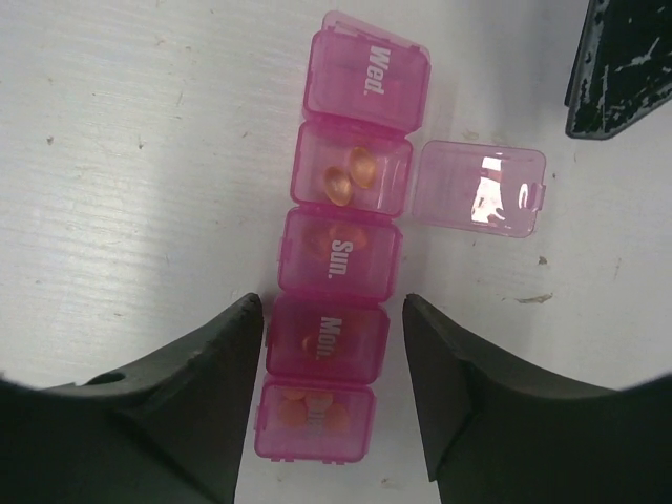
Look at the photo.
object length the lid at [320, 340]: 4 cm.
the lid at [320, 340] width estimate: 3 cm.
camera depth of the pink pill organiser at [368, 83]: 13 cm.
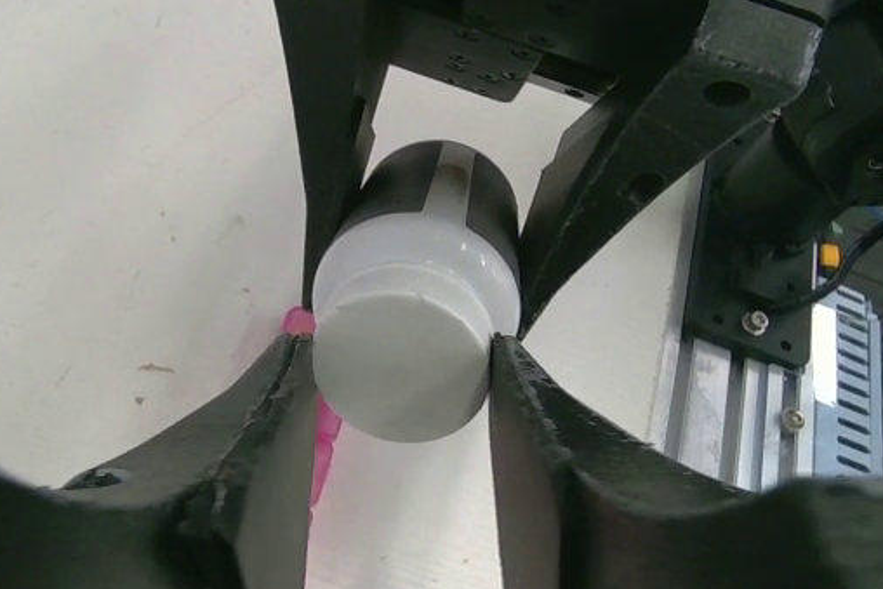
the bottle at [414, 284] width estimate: 5 cm.
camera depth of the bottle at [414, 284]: 14 cm.
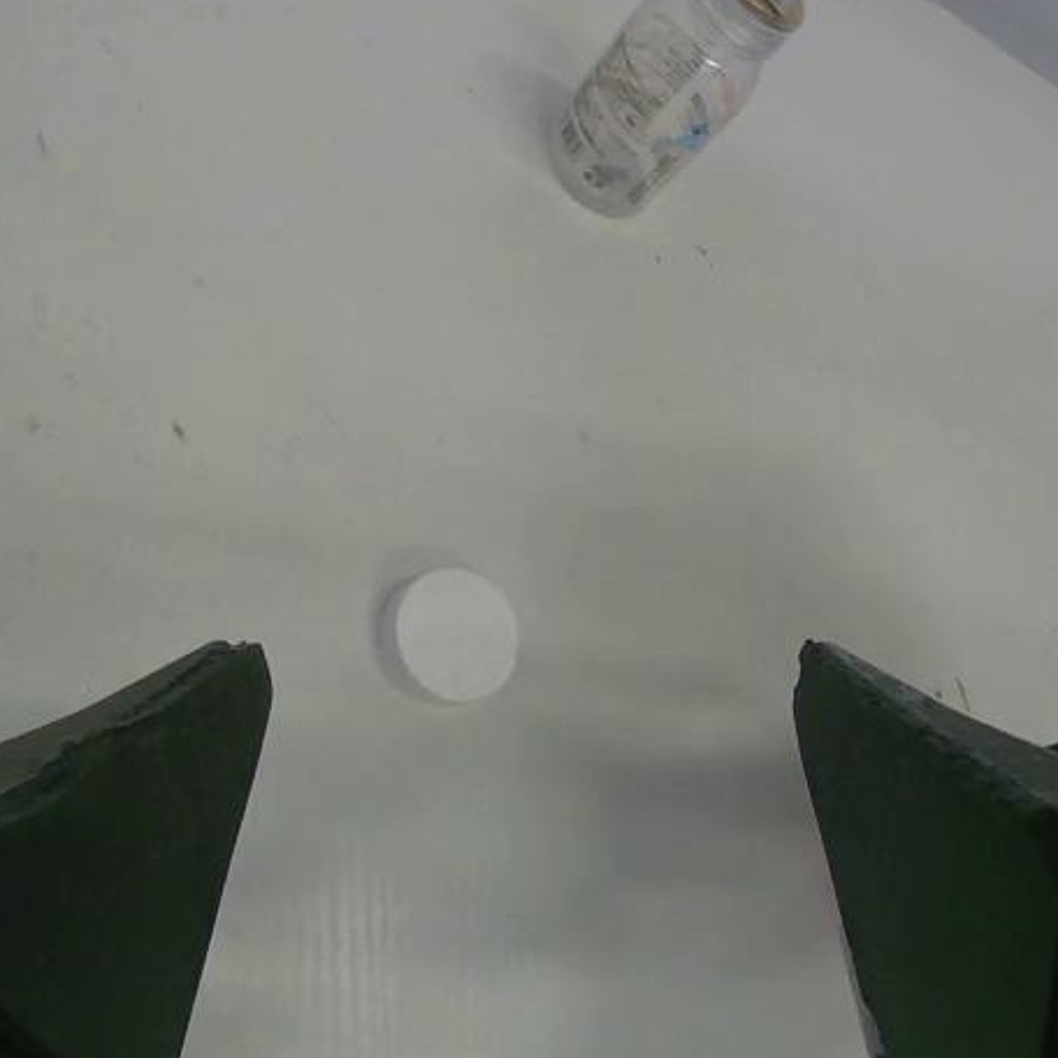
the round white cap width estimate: 4 cm.
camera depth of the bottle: 30 cm.
